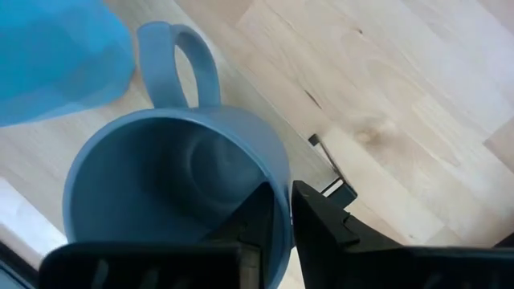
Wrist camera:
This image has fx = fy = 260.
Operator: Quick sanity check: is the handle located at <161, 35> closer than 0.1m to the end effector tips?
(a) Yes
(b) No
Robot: a
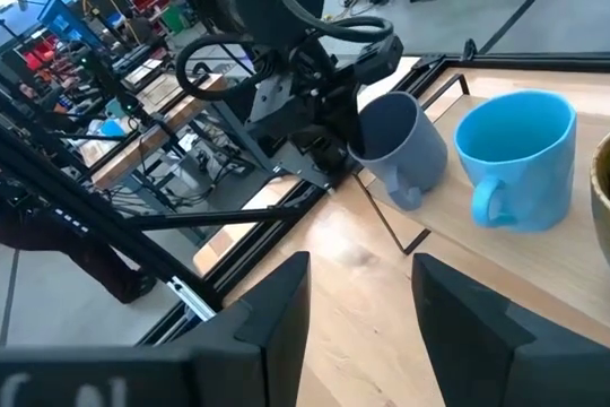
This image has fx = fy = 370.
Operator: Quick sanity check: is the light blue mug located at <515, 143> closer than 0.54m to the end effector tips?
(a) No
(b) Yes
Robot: b
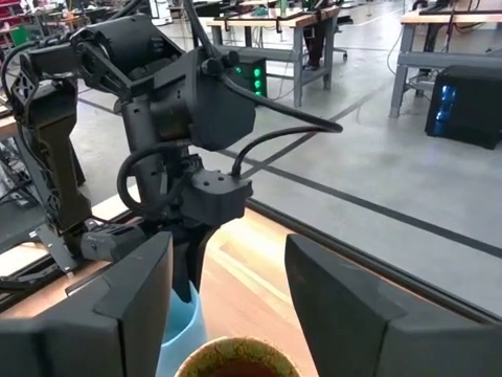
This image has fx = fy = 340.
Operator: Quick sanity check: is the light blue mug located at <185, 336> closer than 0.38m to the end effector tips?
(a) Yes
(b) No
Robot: a
